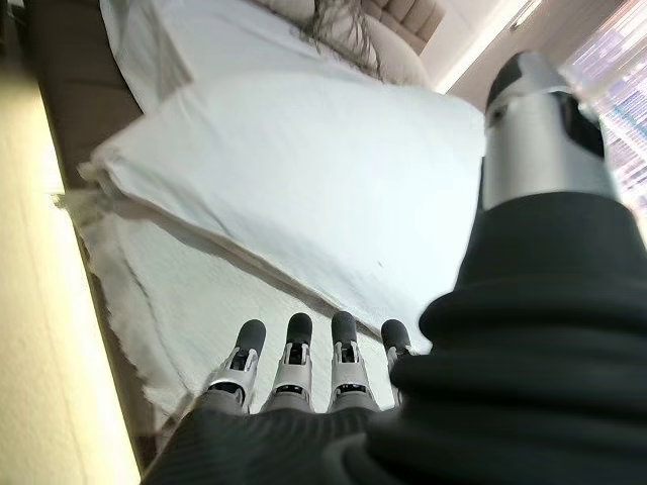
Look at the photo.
Input: Compute the depth of the spot at pixel (109, 308) in camera coordinates. Report lengths in metres. Leave out the unit.
Output: 0.419
Input: Which one is closer to the lens, the spot at pixel (190, 235) or the spot at pixel (567, 43), in this image?
Output: spot at pixel (190, 235)
Input: Is it the spot at pixel (134, 398) or the spot at pixel (517, 41) that's farther from the camera?
Output: spot at pixel (517, 41)
Input: Give me the depth of the spot at pixel (188, 181). Report lengths in metres. Leave out the unit.
Output: 0.430
